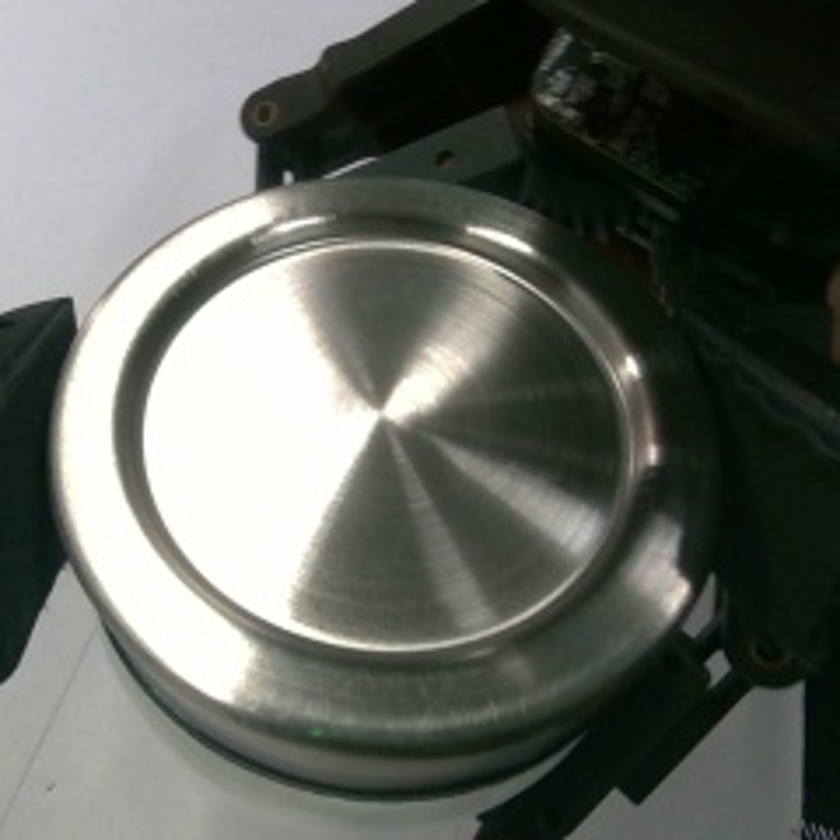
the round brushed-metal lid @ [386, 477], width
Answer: 7.2 cm
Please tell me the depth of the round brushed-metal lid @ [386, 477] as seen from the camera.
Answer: 8.4 cm
